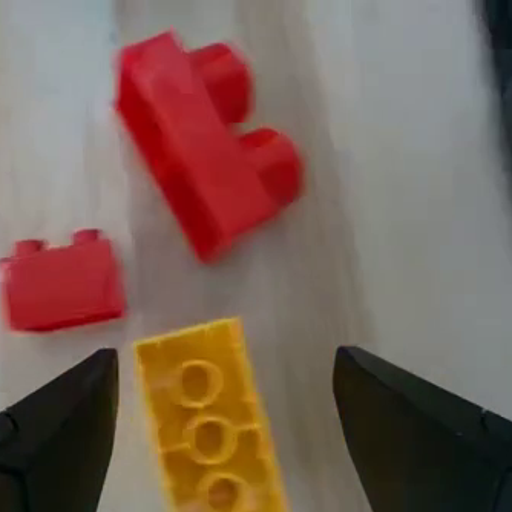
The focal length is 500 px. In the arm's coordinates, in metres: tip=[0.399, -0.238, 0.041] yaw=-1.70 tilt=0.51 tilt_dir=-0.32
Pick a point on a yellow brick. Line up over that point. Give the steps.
Yellow brick: pixel (210, 445)
Where the gripper would land: (211, 364)
Gap right in the image ~ 0.001 m
Gap up in the image ~ -0.022 m
Image right, in the arm's axes = (cos(yaw), sin(yaw)) = (cos(-1.70), sin(-1.70)) = (-0.129, -0.992)
Image up, in the arm's axes = (-sin(yaw), cos(yaw)) = (0.992, -0.129)
Move = gap right * image right + gap up * image up = 0.001 * (-0.129, -0.992) + (-0.022) * (0.992, -0.129) = (-0.022, 0.002) m
Goal = tip + move = (0.399, -0.238) + (-0.022, 0.002) = (0.377, -0.236) m
Distance to move = sqrt((-0.022)**2 + 0.002**2) = 0.022 m
Already lined up (within 0.02 m)? 0.022 >= 0.02, so no
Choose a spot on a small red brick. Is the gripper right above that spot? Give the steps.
Small red brick: pixel (60, 284)
Where the gripper would land: (211, 364)
Gap right in the image ~ -0.041 m
Gap up in the image ~ 0.022 m
Image right, in the arm's axes = (cos(yaw), sin(yaw)) = (cos(-1.70), sin(-1.70)) = (-0.129, -0.992)
Image up, in the arm's axes = (-sin(yaw), cos(yaw)) = (0.992, -0.129)
Move = gap right * image right + gap up * image up = -0.041 * (-0.129, -0.992) + 0.022 * (0.992, -0.129) = (0.027, 0.038) m
Goal = tip + move = (0.399, -0.238) + (0.027, 0.038) = (0.426, -0.200) m
Distance to move = sqrt(0.027**2 + 0.038**2) = 0.047 m
Lined up (within 0.02 m)? 0.047 >= 0.02, so no
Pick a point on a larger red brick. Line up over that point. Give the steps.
Larger red brick: pixel (206, 146)
Where the gripper would land: (211, 364)
Gap right in the image ~ -0.002 m
Gap up in the image ~ 0.061 m
Image right, in the arm's axes = (cos(yaw), sin(yaw)) = (cos(-1.70), sin(-1.70)) = (-0.129, -0.992)
Image up, in the arm's axes = (-sin(yaw), cos(yaw)) = (0.992, -0.129)
Move = gap right * image right + gap up * image up = -0.002 * (-0.129, -0.992) + 0.061 * (0.992, -0.129) = (0.061, -0.006) m
Goal = tip + move = (0.399, -0.238) + (0.061, -0.006) = (0.460, -0.244) m
Distance to move = sqrt(0.061**2 + (-0.006)**2) = 0.061 m
Already lined up (within 0.02 m)? 0.061 >= 0.02, so no
